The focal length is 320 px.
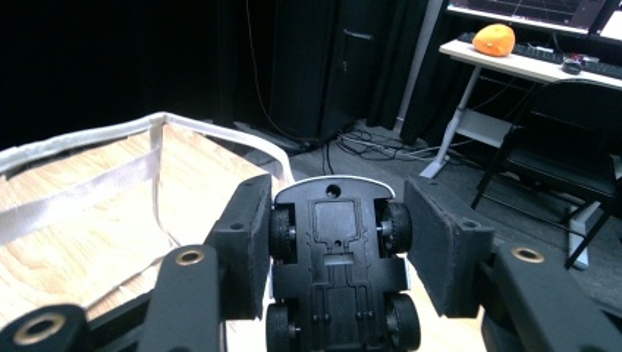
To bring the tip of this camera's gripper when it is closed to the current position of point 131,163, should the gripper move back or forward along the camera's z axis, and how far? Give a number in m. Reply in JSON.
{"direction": "forward", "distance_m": 0.194}

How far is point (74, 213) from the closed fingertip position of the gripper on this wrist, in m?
0.284

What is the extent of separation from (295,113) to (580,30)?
1370 millimetres

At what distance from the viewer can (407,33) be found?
1908 millimetres

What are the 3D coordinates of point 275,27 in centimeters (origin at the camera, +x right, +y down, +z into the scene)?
(-16.2, -70.3, 148.7)

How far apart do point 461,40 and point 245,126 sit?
46.45 inches

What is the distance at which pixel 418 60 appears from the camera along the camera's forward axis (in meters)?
1.982

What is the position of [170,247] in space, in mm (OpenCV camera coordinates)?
(-187, 95, 428)

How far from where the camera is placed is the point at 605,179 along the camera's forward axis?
122.4 centimetres

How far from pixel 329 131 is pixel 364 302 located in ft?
5.999

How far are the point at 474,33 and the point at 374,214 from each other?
6.451 ft

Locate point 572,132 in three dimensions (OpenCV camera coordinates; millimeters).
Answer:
(1200, -202, 1440)

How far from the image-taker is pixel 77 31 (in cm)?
114.4

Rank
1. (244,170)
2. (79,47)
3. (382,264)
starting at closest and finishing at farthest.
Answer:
1. (382,264)
2. (244,170)
3. (79,47)

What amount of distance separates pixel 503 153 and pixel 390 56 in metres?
0.994

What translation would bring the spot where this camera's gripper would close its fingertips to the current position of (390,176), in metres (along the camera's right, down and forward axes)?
(0.452, -0.010, 1.699)

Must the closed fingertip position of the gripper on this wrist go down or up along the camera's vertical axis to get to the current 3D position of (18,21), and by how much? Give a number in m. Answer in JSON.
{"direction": "up", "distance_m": 0.506}

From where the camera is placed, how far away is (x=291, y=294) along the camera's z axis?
0.088 m

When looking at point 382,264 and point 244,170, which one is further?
point 244,170

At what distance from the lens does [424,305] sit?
0.402m

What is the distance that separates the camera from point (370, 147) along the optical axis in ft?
6.715

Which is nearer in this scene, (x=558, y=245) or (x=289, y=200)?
(x=289, y=200)

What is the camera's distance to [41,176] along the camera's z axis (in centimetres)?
50.7

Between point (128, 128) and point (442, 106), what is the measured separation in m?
2.002

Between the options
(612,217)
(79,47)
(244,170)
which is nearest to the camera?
(244,170)

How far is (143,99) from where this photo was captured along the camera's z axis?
1464 mm
